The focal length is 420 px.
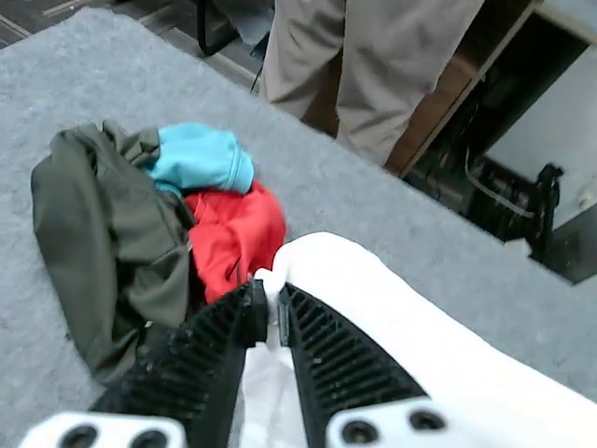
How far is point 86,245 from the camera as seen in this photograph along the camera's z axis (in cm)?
38.8

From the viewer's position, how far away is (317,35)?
2.530 feet

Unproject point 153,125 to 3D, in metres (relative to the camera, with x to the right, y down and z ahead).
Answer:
(-0.169, -0.117, 0.539)

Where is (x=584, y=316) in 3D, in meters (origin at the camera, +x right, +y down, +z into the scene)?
(0.349, 0.116, 0.499)

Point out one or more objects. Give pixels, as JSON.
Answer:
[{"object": "pale cable", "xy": [501, 200]}, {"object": "brown wooden cabinet", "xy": [457, 89]}]

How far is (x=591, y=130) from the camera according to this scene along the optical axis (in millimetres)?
1156

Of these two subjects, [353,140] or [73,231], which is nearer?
[73,231]

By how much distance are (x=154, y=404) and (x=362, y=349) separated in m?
0.05

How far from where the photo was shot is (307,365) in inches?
3.81

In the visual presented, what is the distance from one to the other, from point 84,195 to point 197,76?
291 millimetres

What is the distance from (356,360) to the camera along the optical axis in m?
0.10

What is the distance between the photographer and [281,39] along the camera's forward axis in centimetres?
81.8

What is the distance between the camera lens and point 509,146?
51.34 inches

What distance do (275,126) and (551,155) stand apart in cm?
104.5

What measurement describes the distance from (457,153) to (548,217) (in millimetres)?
376

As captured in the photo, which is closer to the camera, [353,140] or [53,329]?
[53,329]

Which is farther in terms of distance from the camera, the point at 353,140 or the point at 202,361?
the point at 353,140

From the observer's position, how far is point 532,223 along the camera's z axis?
1.21 m
